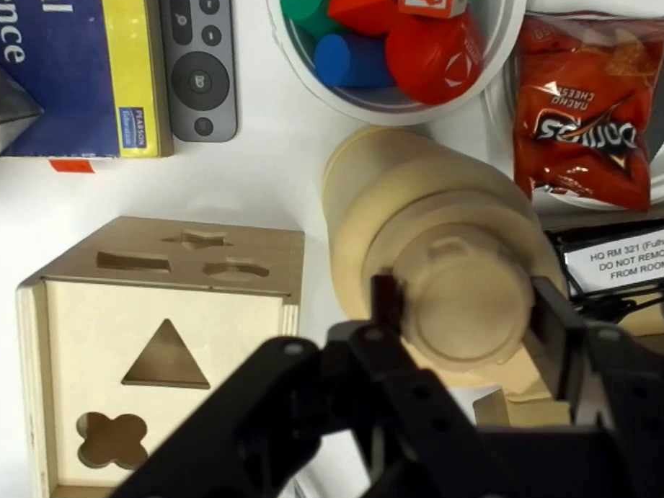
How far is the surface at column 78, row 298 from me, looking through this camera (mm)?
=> Roughly 286 mm.
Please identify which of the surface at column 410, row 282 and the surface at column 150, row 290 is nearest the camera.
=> The surface at column 410, row 282.
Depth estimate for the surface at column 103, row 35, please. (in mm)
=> Roughly 328 mm.
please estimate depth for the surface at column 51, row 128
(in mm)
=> Roughly 344 mm.
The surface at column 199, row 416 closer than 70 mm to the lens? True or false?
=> False.
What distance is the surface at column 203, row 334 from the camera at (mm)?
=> Roughly 295 mm.
